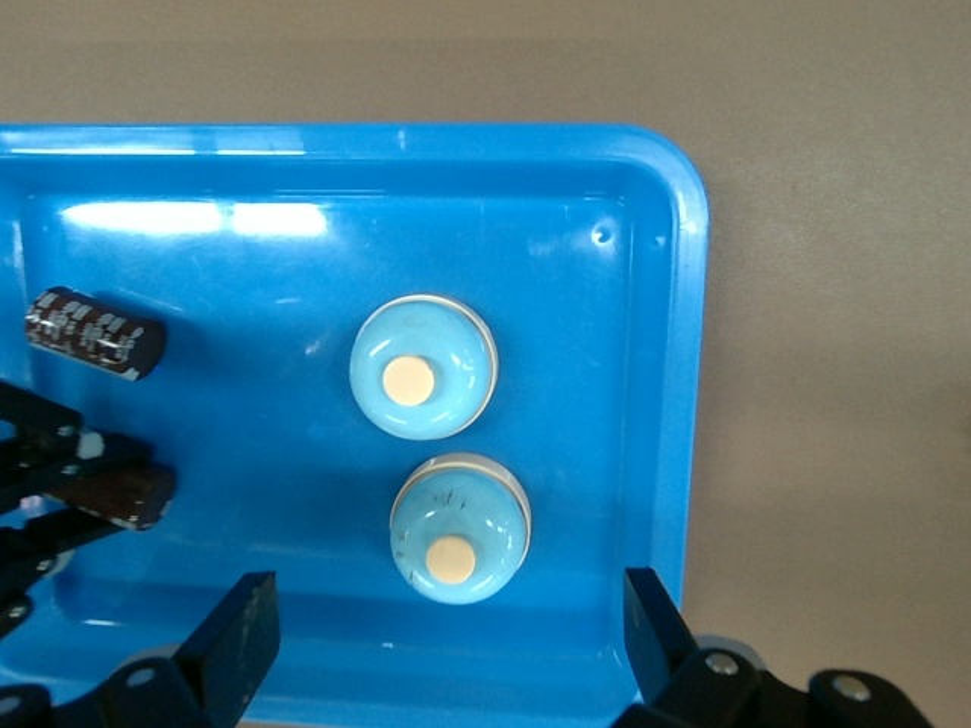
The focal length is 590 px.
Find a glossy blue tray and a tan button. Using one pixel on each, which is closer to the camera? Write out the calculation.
Glossy blue tray: at (261, 238), depth ≈ 26.6 cm
Tan button: at (449, 560), depth ≈ 23.7 cm
Comparison: 23.7 < 26.6
Closer to the camera: tan button
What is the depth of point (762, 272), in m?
0.253
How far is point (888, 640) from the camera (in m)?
0.272
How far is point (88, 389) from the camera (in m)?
0.284
